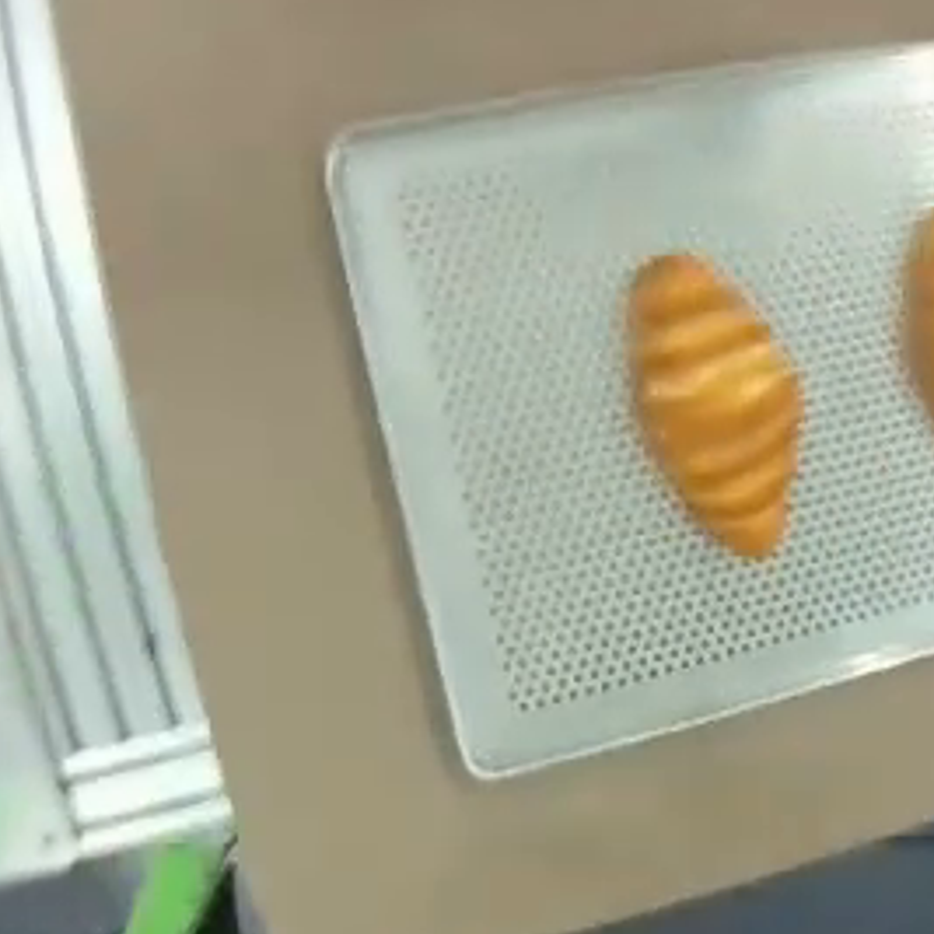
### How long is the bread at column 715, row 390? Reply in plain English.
5.1 inches, roughly.

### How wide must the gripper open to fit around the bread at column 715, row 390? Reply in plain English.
The bread at column 715, row 390: about 2.9 inches.

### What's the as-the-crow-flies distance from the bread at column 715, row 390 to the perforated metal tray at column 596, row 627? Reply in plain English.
I get 5.1 inches.

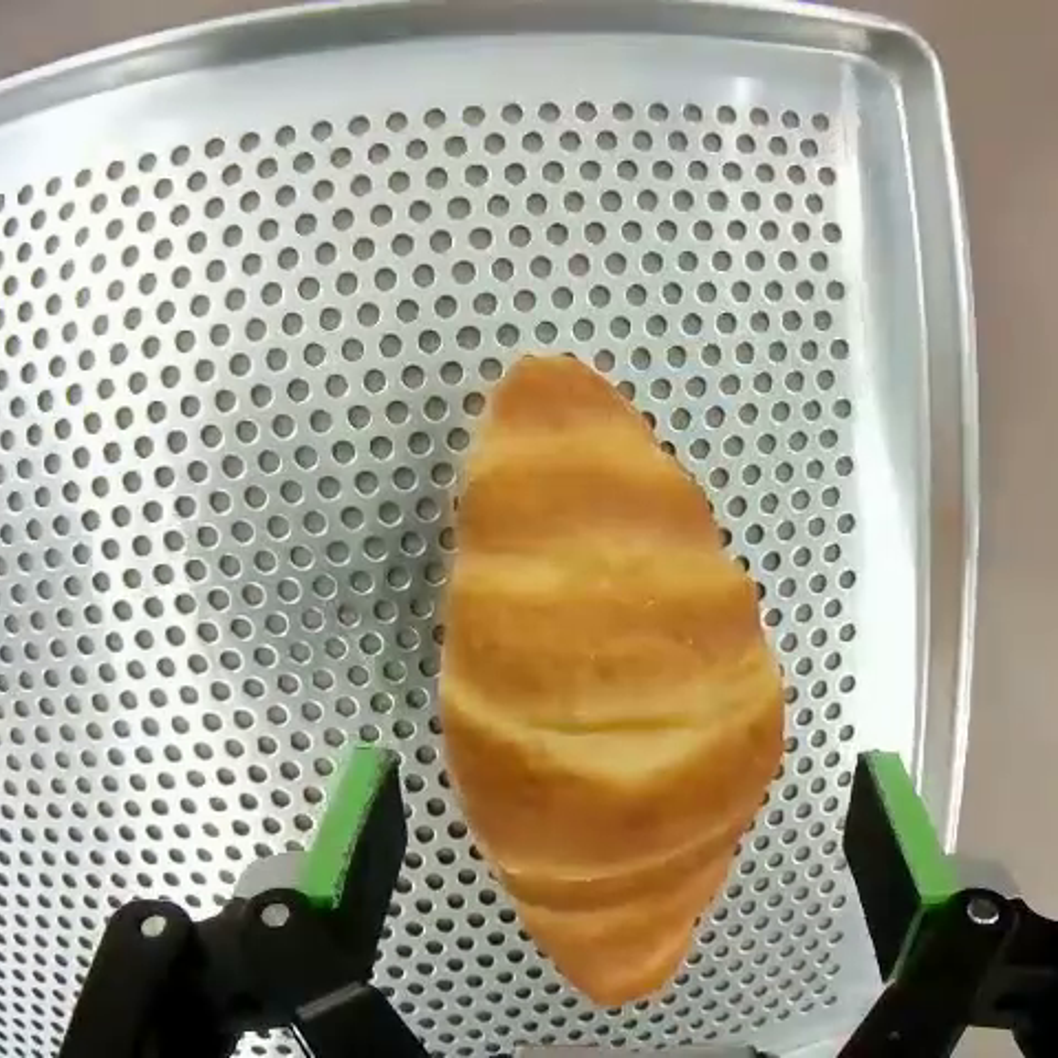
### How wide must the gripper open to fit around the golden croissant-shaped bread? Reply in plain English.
The golden croissant-shaped bread: about 2.5 inches.

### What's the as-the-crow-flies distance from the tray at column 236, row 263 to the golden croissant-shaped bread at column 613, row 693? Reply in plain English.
I get 4.6 inches.

